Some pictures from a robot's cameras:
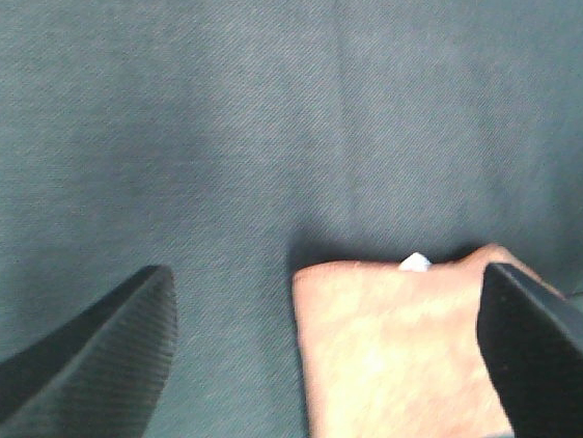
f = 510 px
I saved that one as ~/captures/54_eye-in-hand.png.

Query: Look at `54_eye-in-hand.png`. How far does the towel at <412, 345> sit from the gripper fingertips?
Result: The towel at <412, 345> is 20.7 centimetres away.
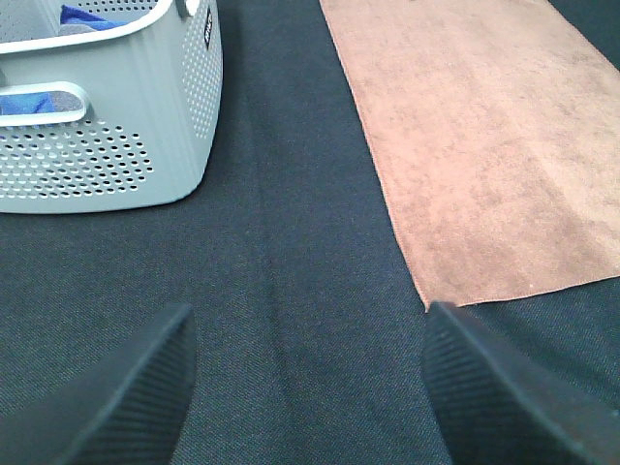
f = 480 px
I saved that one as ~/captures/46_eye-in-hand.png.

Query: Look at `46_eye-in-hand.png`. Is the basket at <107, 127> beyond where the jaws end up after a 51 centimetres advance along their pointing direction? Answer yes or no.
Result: No
